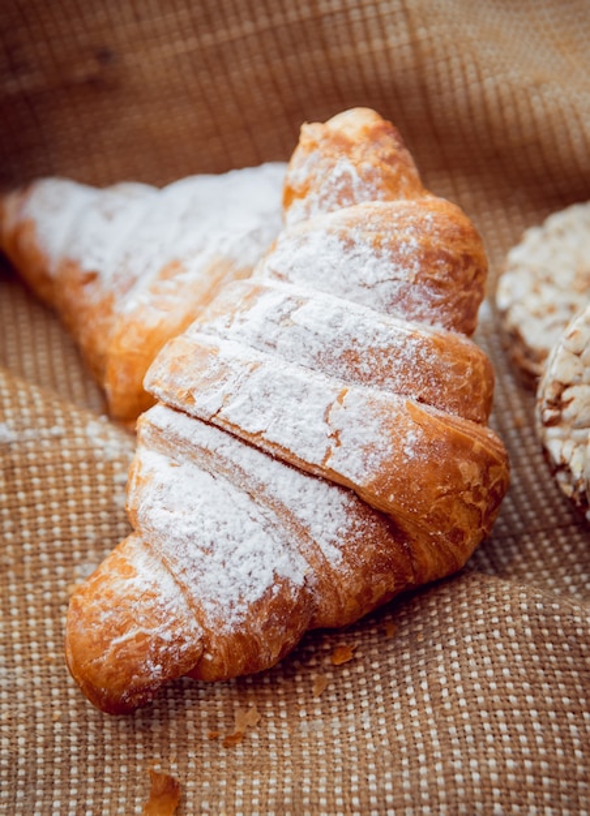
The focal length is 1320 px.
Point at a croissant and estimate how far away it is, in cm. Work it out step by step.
Position in the image: (306, 432)
Endpoints: (133, 708), (431, 197)
Size in the image = sqrt((431 - 133)^2 + (708 - 197)^2) = 592 px
Real size ≈ 12.3 cm
Depth = focal length * real size / size in the image = 1320 * 12.3 / 592 = 27.4 cm
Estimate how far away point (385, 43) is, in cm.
35.6
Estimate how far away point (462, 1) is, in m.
0.358
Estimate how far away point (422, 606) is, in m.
0.293
